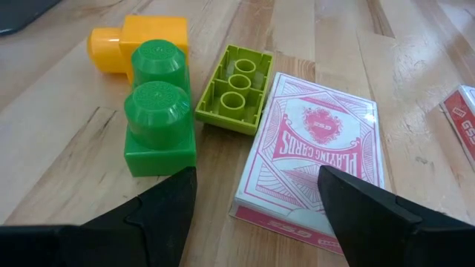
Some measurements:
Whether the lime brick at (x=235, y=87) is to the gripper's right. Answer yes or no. No
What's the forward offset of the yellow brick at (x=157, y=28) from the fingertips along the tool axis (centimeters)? 4.8 centimeters
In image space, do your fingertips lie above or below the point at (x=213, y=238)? Above
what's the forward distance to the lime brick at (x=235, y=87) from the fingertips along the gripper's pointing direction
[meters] 0.032 meters
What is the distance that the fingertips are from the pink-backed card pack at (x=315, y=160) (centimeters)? 2.7 centimeters
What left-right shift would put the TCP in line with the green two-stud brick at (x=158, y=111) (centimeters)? 4.2 centimeters left
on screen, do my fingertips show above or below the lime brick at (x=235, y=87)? Below
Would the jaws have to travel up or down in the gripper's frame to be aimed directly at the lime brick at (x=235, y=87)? Up
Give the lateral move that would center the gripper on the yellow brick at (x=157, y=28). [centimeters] 5.5 centimeters left
